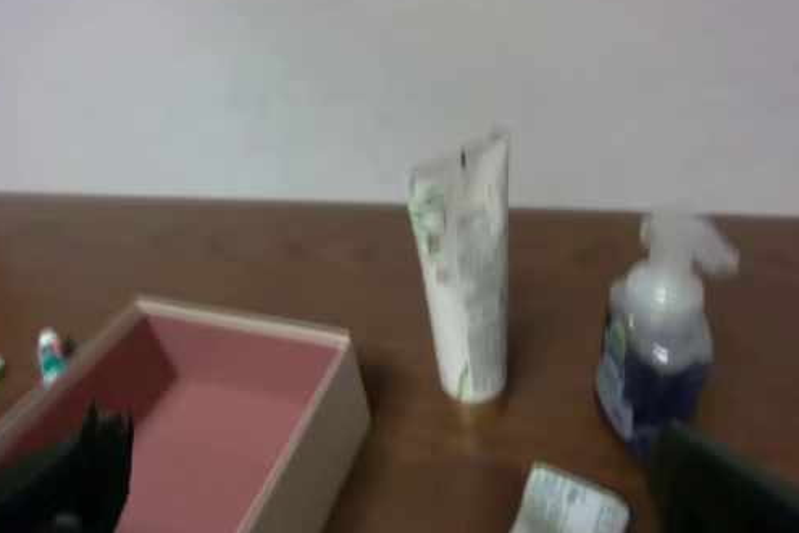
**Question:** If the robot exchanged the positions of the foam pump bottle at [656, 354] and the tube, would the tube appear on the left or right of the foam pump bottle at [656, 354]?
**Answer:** Right

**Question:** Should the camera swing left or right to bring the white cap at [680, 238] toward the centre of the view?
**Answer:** Right

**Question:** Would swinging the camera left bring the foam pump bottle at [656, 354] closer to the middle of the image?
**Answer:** No

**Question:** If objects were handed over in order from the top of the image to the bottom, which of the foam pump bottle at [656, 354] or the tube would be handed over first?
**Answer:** The tube

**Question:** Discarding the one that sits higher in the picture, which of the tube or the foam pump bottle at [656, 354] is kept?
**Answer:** The foam pump bottle

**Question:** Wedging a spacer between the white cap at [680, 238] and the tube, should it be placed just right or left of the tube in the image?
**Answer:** Right

